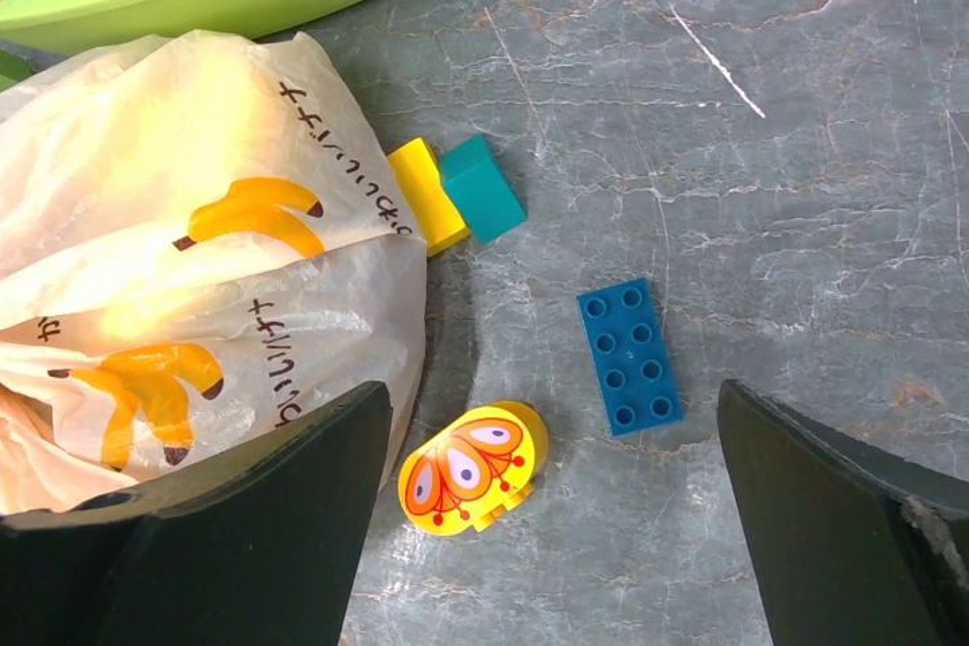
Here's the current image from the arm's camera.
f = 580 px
### Suppose a sheet of paper hides the photo's right half. Would most of the plastic bag seen at (x=210, y=248) be hidden?
no

### If the camera wanted to lean toward the green tub seen at (x=55, y=30), which way would it lean, left or right?
left

